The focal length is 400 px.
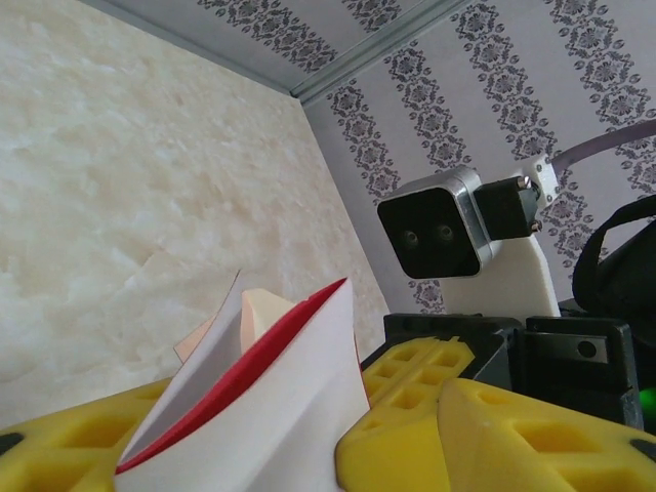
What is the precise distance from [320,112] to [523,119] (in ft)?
1.266

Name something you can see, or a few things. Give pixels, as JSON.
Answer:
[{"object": "letter", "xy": [265, 399]}]

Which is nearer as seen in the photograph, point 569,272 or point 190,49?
point 190,49

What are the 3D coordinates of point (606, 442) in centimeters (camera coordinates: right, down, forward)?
(4.6, 3.1, 6.4)

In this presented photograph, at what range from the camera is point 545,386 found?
0.157 m

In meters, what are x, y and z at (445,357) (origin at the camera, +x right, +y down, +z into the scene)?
(0.046, 0.040, 0.149)

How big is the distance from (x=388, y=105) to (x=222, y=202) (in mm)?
473

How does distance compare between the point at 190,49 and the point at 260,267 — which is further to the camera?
the point at 190,49

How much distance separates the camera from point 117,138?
1.147 feet

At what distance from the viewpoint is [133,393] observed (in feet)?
0.267

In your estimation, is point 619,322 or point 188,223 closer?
point 619,322

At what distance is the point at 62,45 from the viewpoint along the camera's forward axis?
0.336 m

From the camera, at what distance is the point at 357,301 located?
25.59 inches

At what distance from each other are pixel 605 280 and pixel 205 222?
0.336 m

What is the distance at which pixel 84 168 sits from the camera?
1.017ft

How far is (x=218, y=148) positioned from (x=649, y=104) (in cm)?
65.5

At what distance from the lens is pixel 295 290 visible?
50.5cm

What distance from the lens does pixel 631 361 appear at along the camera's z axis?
0.143m
